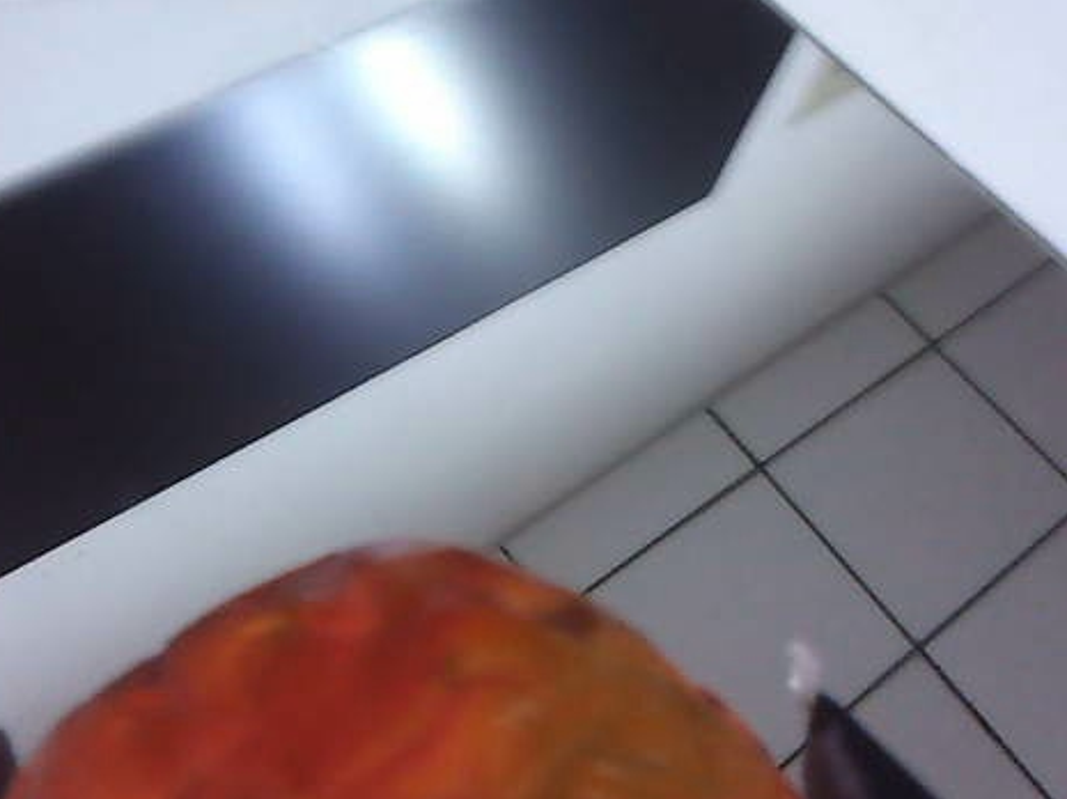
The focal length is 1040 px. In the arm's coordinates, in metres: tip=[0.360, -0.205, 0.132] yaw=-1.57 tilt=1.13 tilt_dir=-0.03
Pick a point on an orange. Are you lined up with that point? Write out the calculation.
Orange: at (402, 726)
Spot straight below the gripper: (399, 746)
Error right in the picture ≈ 0.001 m
Error up in the picture ≈ -0.005 m
Picture right, in the arm's axes = (cos(yaw), sin(yaw)) = (cos(-1.57), sin(-1.57)) = (0.001, -1.000)
Picture up, in the arm's axes = (-sin(yaw), cos(yaw)) = (1.000, 0.001)
Move = error right × picture right + error up × picture up = 0.001 × (0.001, -1.000) + (-0.005) × (1.000, 0.001) = (-0.005, -0.001) m
New position = tip + move = (0.360, -0.205) + (-0.005, -0.001) = (0.355, -0.206) m
Distance to move = √((-0.005)² + (-0.001)²) = 0.005 m
Lined up (within 0.02 m)? 0.005 < 0.02, so yes
